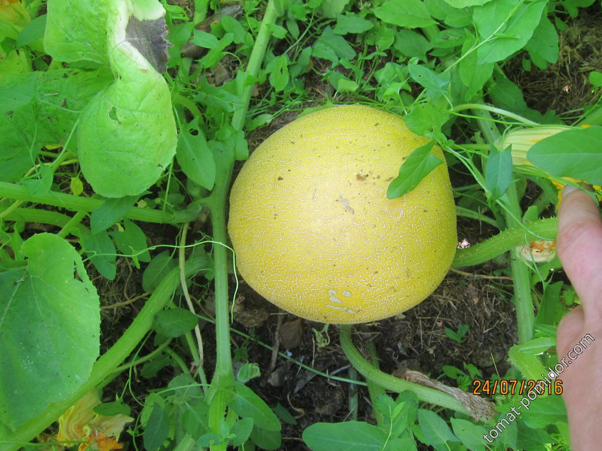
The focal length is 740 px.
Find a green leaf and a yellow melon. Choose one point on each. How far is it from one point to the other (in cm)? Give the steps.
Green leaf: pixel (195, 156), depth ≈ 54.2 cm
Yellow melon: pixel (340, 219), depth ≈ 53.7 cm
Gap in the image plane ≈ 11.5 cm
Depth gap = 54.2 − 53.7 = 0.5 cm
Straight-line distance = √(gap in the image plane² + depth gap²) = √(11.5² + 0.5²) = 11.5 cm
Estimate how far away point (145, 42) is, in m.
0.470
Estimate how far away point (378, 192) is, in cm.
54.0
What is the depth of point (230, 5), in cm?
70.5
